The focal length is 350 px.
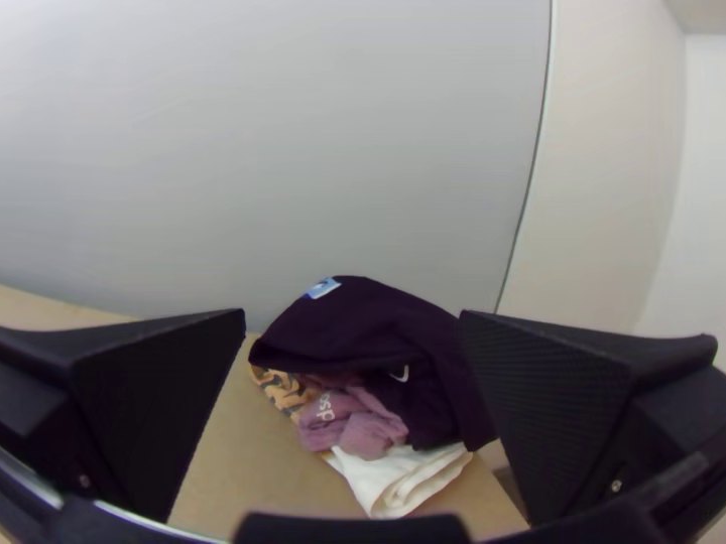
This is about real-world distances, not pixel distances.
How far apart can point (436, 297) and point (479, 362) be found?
64.6 centimetres

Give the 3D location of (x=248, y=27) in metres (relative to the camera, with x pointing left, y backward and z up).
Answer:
(0.186, -0.435, 0.390)

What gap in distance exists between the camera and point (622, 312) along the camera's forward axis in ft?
3.43

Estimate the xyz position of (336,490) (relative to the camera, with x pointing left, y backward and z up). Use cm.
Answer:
(2.6, -31.2, -23.2)

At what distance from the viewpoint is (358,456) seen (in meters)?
0.30

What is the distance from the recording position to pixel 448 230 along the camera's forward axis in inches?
26.79

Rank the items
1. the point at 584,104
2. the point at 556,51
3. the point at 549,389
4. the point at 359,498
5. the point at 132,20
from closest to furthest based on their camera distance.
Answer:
the point at 549,389
the point at 359,498
the point at 132,20
the point at 556,51
the point at 584,104

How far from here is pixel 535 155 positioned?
0.68m

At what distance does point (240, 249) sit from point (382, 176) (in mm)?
281

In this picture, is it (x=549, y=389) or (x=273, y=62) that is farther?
(x=273, y=62)

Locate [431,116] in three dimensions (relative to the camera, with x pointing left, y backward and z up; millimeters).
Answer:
(-128, -585, 284)

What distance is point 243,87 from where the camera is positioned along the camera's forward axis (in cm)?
47.4

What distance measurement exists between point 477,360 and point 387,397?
25.5cm

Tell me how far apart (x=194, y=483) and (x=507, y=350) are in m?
0.34

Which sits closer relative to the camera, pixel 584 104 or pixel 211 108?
pixel 211 108

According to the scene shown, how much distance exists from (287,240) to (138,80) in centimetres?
38.7

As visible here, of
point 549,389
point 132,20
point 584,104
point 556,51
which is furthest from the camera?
point 584,104

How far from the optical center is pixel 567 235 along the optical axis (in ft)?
2.58

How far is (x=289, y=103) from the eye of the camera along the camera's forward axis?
50.7 centimetres

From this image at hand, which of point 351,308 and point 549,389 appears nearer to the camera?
point 549,389

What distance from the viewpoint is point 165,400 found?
0.06m

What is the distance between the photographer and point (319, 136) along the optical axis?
1.780ft

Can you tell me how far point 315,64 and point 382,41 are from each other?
0.431 feet
